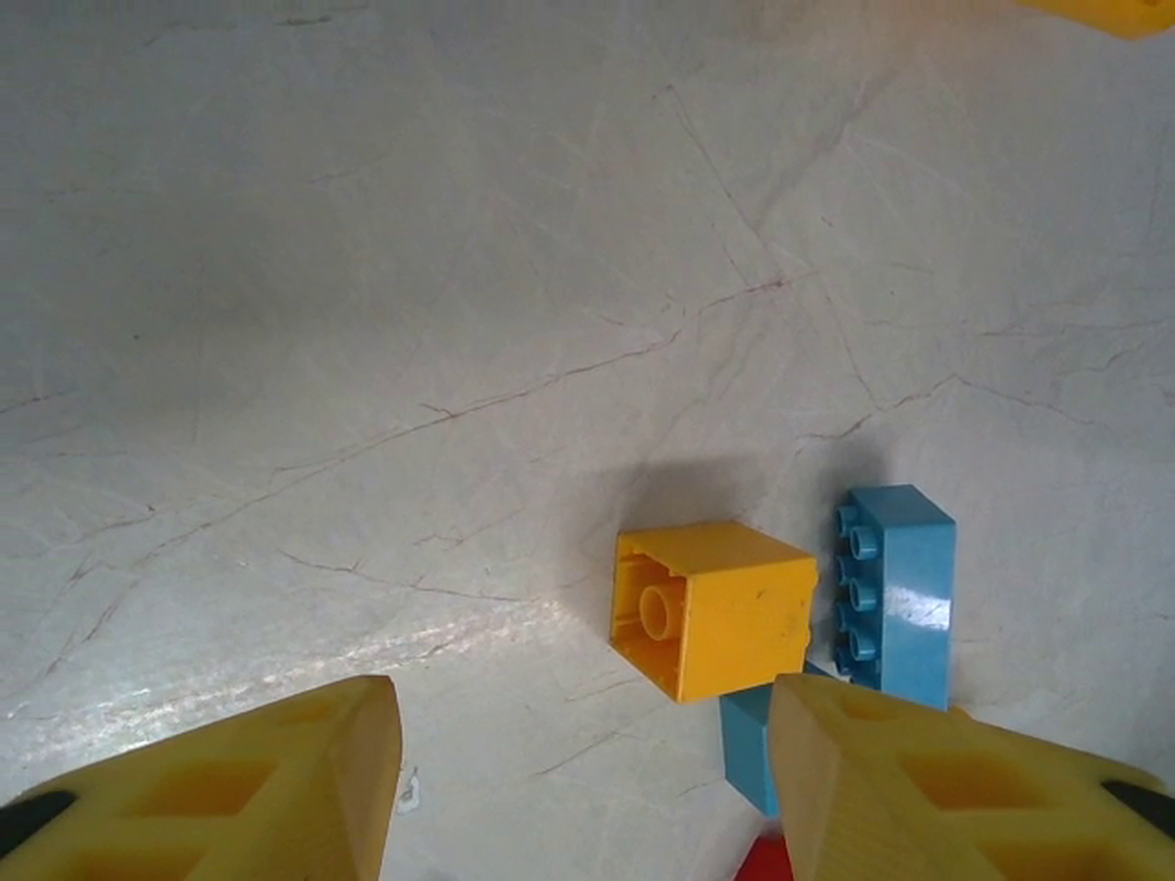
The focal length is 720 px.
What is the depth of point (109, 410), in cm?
12.9
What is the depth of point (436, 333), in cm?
15.4
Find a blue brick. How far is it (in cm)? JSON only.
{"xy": [895, 560], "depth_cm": 19.4}
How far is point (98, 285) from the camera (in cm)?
12.5
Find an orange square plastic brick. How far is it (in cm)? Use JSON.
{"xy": [711, 597], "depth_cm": 16.2}
